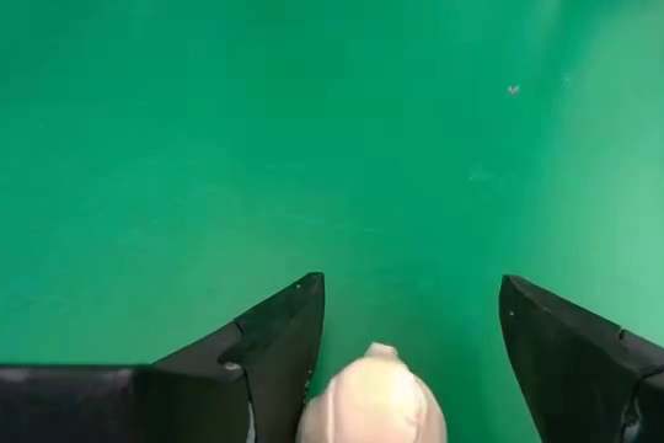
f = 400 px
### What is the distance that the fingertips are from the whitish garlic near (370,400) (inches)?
1.2 in

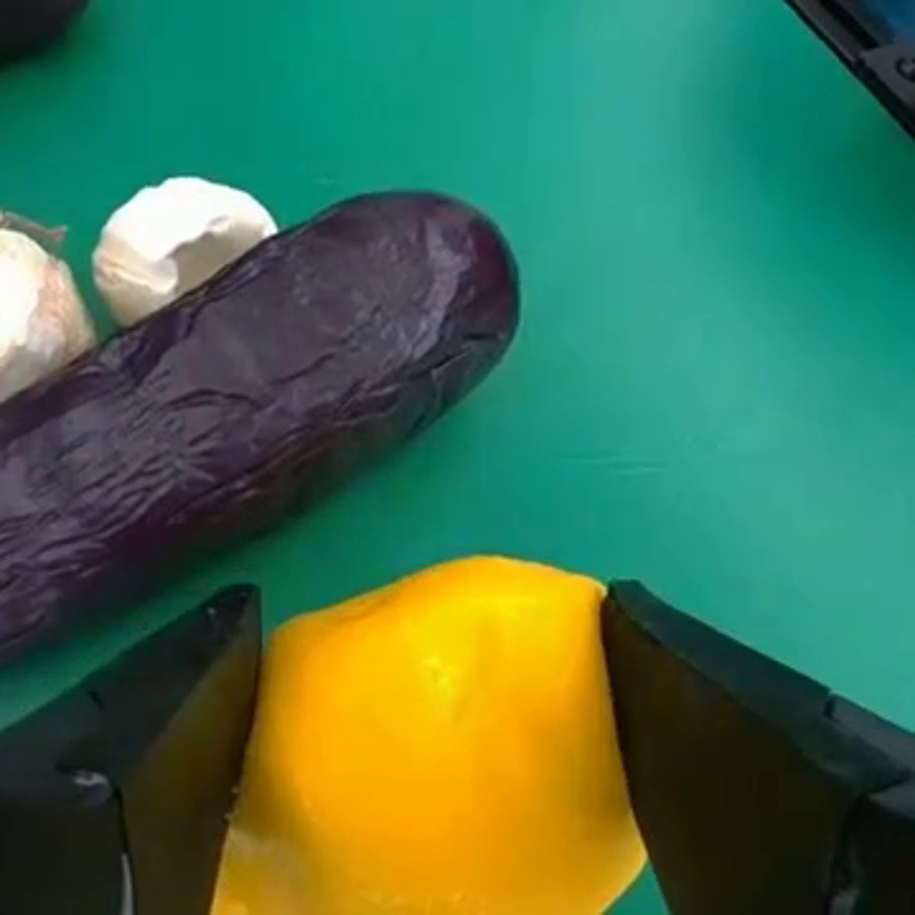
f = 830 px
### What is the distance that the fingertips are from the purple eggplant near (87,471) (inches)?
2.0 in

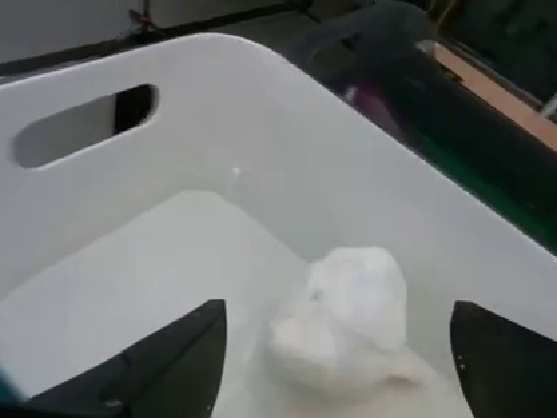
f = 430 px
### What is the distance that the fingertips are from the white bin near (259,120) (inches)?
4.1 in

